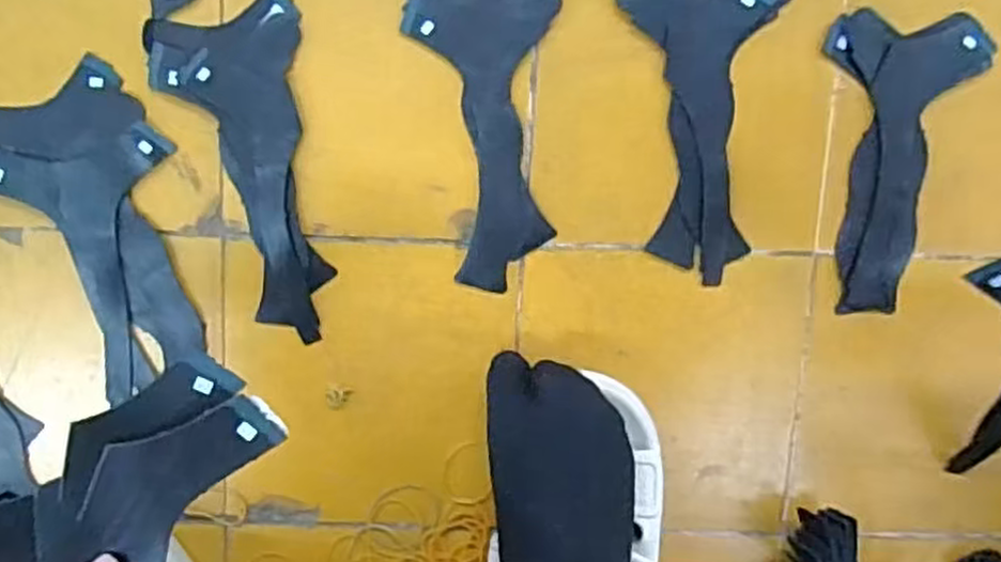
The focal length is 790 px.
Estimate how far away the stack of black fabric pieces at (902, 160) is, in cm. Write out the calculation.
Endpoints: (869, 8), (869, 314)
Physical size ≈ 20.4 cm
Size in pixels = 314 - 8 = 306 px
Distance from the camera = focal length × physical size / size in pixels = 790 × 20.4 / 306 = 52.7 cm
